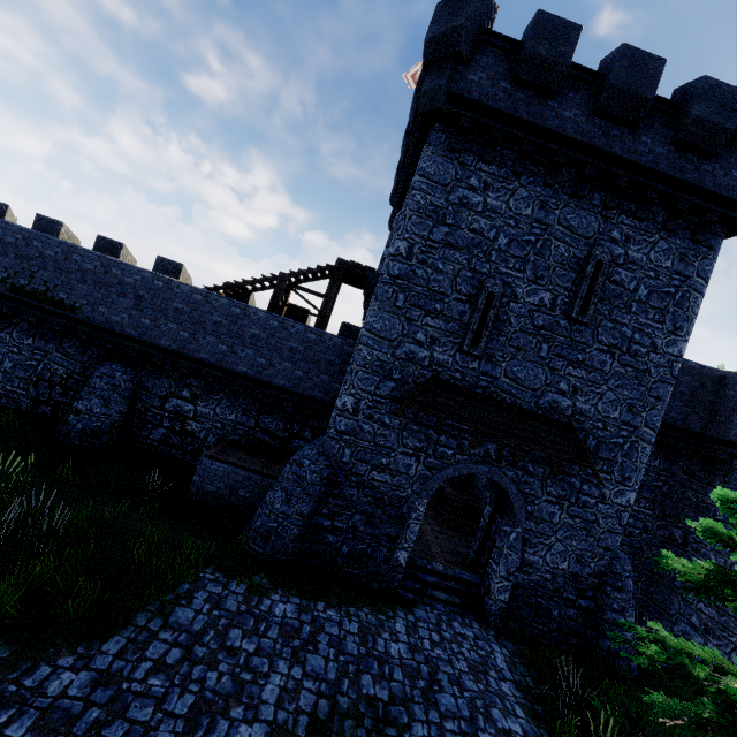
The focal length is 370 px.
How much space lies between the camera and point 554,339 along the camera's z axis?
37.2ft

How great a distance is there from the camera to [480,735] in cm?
693

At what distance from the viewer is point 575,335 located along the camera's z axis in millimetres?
11359

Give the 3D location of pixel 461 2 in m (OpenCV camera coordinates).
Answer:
(2.58, -10.18, 10.26)

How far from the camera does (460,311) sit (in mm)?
11203

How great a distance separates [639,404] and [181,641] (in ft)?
43.8

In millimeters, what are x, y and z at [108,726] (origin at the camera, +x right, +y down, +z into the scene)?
(-3603, 4961, 5113)

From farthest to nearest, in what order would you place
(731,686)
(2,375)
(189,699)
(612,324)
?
1. (2,375)
2. (612,324)
3. (189,699)
4. (731,686)

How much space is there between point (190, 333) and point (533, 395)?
12271mm

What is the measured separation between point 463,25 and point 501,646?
17051mm

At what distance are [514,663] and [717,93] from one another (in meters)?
16.6

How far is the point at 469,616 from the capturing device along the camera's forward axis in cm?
1098

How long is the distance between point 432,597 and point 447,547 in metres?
2.95

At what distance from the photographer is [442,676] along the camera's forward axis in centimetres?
812

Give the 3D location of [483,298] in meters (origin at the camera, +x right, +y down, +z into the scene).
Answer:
(3.45, -2.10, 11.09)

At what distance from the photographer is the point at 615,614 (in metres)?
11.1

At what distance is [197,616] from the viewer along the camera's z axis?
730 centimetres

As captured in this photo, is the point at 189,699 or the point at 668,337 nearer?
the point at 189,699

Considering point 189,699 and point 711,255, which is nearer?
point 189,699

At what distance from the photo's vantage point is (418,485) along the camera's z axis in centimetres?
1123

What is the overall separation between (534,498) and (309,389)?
852 cm

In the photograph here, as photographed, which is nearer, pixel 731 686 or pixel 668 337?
pixel 731 686

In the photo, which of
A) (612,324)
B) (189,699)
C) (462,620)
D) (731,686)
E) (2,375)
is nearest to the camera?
(731,686)
